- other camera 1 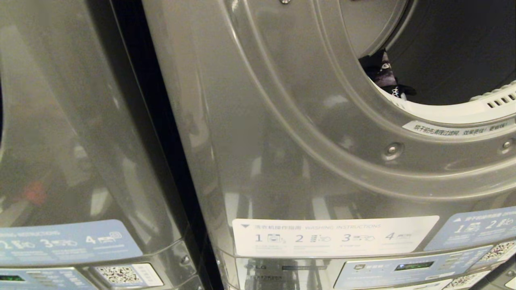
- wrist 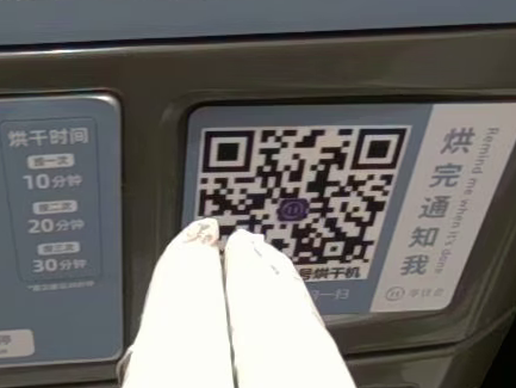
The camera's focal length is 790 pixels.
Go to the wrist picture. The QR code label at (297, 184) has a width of 4 inches.
